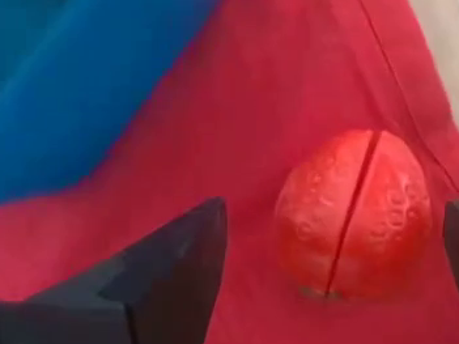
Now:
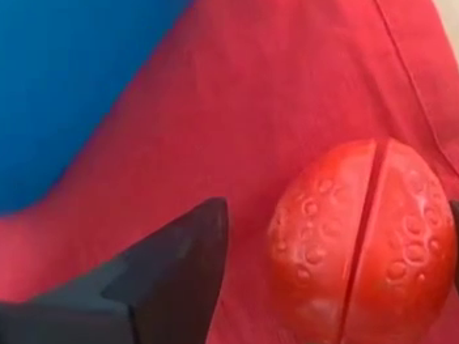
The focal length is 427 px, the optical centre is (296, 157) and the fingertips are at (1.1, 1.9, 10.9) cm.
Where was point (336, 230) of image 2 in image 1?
[334, 198]
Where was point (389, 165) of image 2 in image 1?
[379, 151]
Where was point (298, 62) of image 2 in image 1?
[302, 63]
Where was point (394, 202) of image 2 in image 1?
[379, 177]
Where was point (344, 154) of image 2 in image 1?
[343, 139]
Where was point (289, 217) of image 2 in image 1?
[297, 185]
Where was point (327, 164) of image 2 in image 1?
[330, 146]
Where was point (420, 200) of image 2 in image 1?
[400, 177]
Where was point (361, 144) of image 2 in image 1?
[357, 132]
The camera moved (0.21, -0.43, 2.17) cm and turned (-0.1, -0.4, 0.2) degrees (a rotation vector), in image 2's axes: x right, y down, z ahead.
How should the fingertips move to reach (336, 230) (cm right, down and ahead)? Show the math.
Same point in image 1: (334, 198)
Lens distortion: small
Without the rotation = (334, 198) rotated by (0.1, 0.4, -0.2) degrees = (337, 197)
Parallax in y = 197 − 230 = -33 px
Pixels from centre = 197 − 157 = 40 px
Depth = (focal length × move down − pixels from centre × move ahead) ÷ parallax = (427 × (-0.43) − 40 × 2.17) ÷ (-33) = (-183.61 − 86.8) ÷ (-33) = -270.41 ÷ (-33) = 8.2 cm
Right of the camera = (x − centre x) × depth ÷ focal length = (336 − 296) × 8.2 ÷ 427 = 0.8 cm
Down from the camera = (y − centre y) × depth ÷ focal length = (230 − 157) × 8.2 ÷ 427 = 1.4 cm
From the fingertips = (right, down, depth) − fingertips = (0.8, 1.4, 8.2) − (1.1, 1.9, 10.9) = (-0.3, -0.5, -2.7) cm
Would closing now pinch that exact spot? maybe
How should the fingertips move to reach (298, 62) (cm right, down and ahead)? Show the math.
Same point in image 1: (302, 63)
Lens distortion: small
Without the rotation = (302, 63) rotated by (0.1, 0.4, -0.2) degrees = (305, 62)
Parallax in x = 305 − 298 = 7 px, too small to triangulate
Depth by eye ≈ 12.9 cm
Right of the camera = (x − centre x) × depth ÷ focal length = (298 − 296) × 12.9 ÷ 427 = 0.1 cm
Down from the camera = (y − centre y) × depth ÷ focal length = (62 − 157) × 12.9 ÷ 427 = -2.9 cm
From the fingertips = (right, down, depth) − fingertips = (0.1, -2.9, 12.9) − (1.1, 1.9, 10.9) = (-1.0, -4.8, 2.0) cm
Would closing now pinch that exact spot? no
